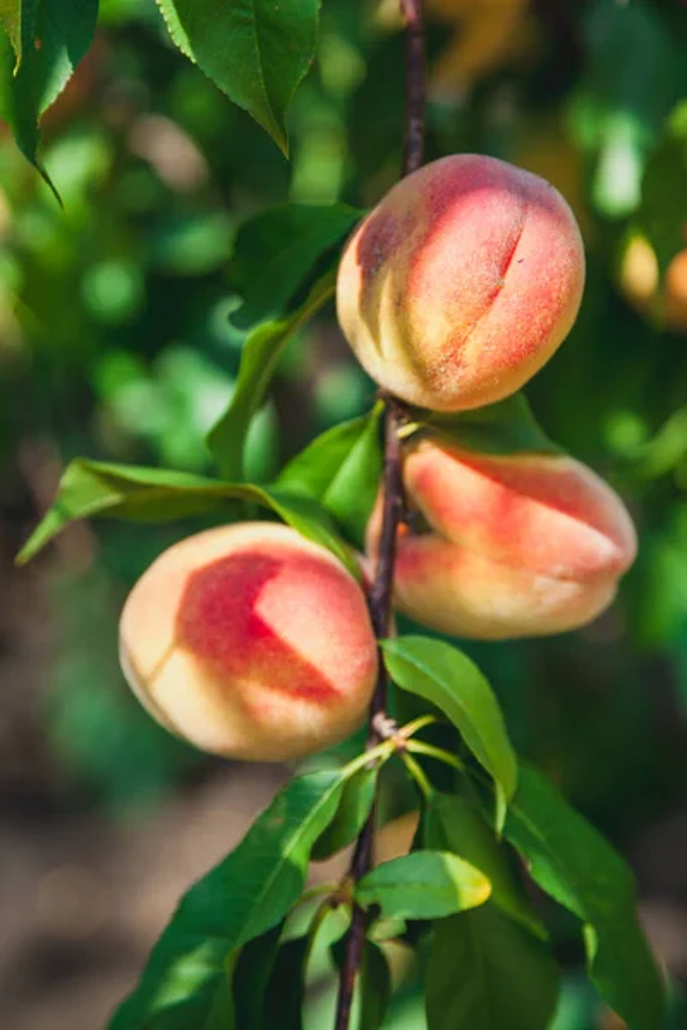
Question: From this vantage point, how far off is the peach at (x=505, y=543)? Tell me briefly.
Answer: Roughly 501 millimeters from the viewpoint.

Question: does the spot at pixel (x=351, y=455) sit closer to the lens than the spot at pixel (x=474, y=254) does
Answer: no

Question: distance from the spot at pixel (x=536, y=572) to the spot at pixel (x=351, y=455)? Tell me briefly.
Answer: Just about 65 millimeters.

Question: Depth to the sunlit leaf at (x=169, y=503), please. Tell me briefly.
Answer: I'd estimate 534 millimeters.

